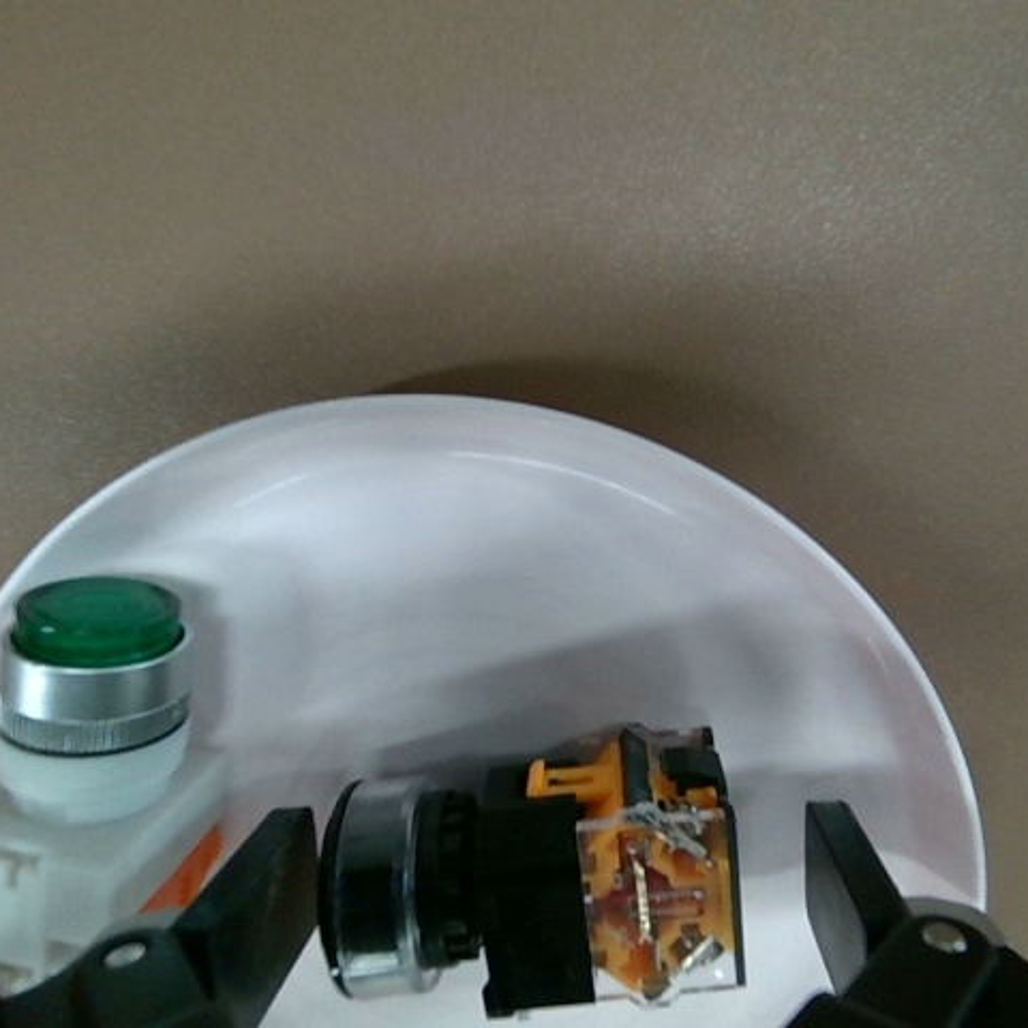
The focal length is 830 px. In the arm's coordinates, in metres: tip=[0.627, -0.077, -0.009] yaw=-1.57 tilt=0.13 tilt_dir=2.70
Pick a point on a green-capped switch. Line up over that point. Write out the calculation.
Green-capped switch: at (93, 697)
Spot straight below the gripper: (560, 818)
Gap right in the image ≈ -0.067 m
Gap up in the image ≈ 0.041 m
Image right, in the arm's axes = (cos(yaw), sin(yaw)) = (cos(-1.57), sin(-1.57)) = (0.001, -1.000)
Image up, in the arm's axes = (-sin(yaw), cos(yaw)) = (1.000, 0.001)
Move = gap right × image right + gap up × image up = -0.067 × (0.001, -1.000) + 0.041 × (1.000, 0.001) = (0.041, 0.067) m
New position = tip + move = (0.627, -0.077) + (0.041, 0.067) = (0.668, -0.010) m
Length of the move = √(0.041² + 0.067²) = 0.079 m
Lined up to begin with (within 0.02 m)? 0.079 ≥ 0.02, so no
